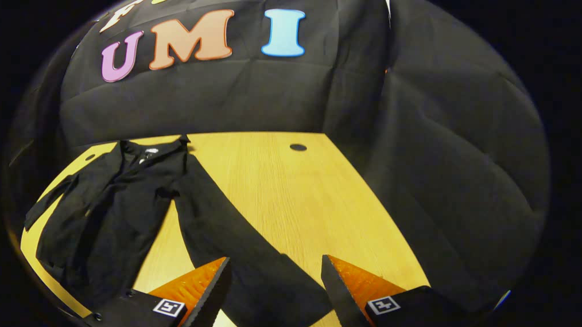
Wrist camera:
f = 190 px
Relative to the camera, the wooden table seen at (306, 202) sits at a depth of fourteen inches.
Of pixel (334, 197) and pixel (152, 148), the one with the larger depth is pixel (152, 148).
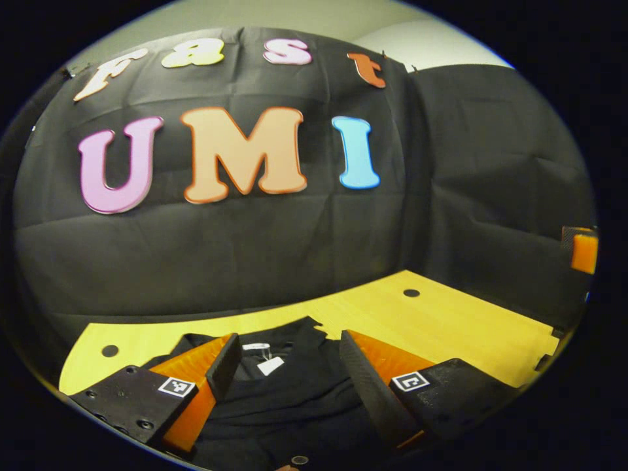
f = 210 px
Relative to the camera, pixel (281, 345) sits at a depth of fourteen inches.
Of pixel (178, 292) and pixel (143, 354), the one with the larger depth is pixel (178, 292).
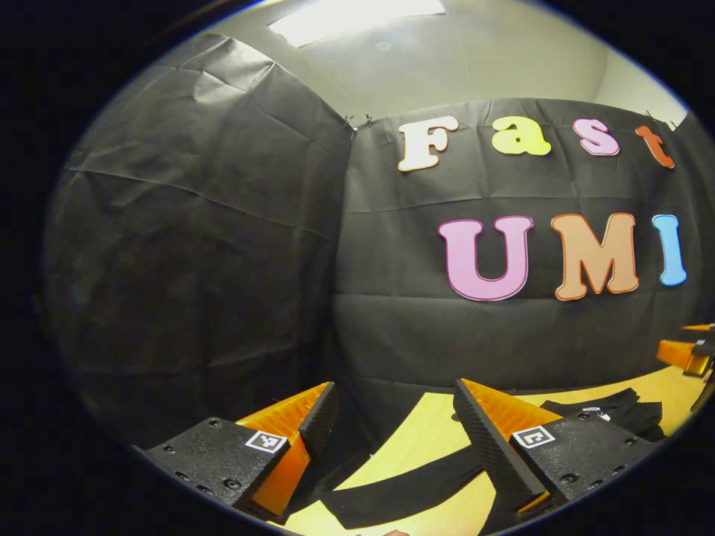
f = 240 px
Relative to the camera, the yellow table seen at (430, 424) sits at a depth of seventeen inches.
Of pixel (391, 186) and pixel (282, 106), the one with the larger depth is pixel (391, 186).
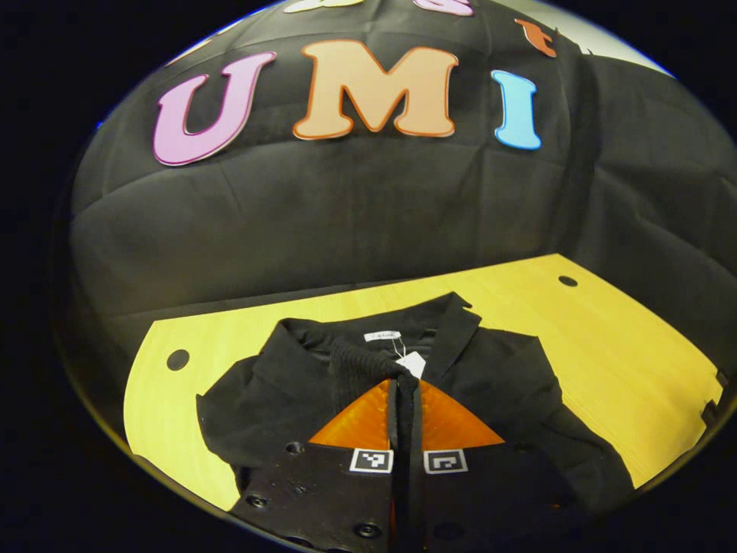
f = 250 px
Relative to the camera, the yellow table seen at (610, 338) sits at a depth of ten inches.
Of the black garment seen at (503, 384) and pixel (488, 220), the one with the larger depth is pixel (488, 220).
